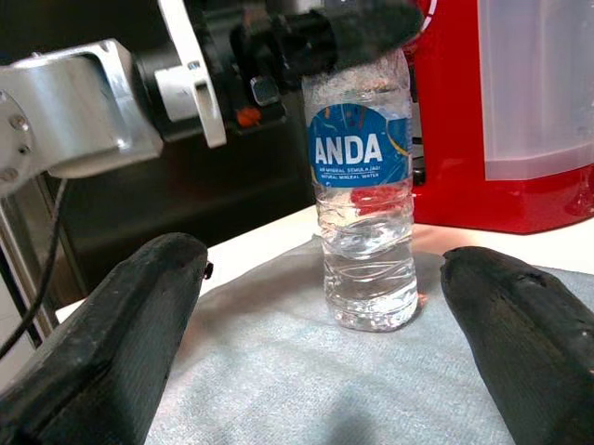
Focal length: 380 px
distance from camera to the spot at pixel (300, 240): 15.3 inches
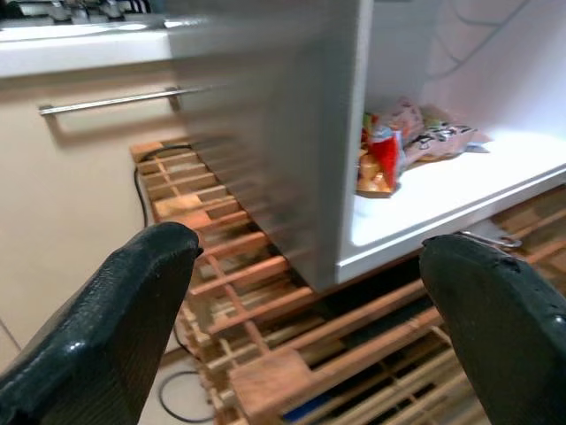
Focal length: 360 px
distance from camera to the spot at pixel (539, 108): 17.2 inches
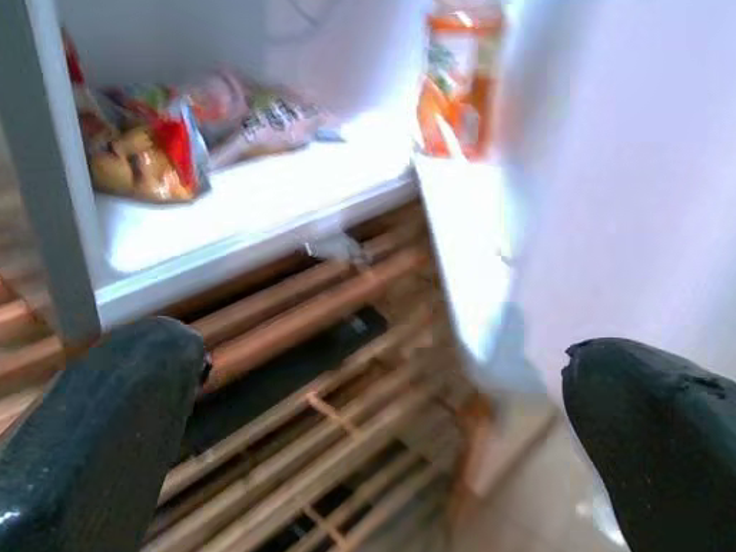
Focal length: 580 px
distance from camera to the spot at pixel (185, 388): 3.6 inches
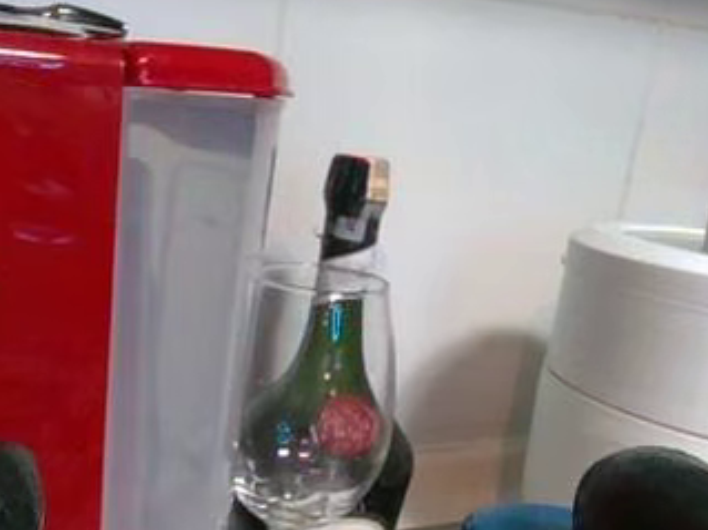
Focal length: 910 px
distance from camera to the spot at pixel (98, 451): 10.3 inches
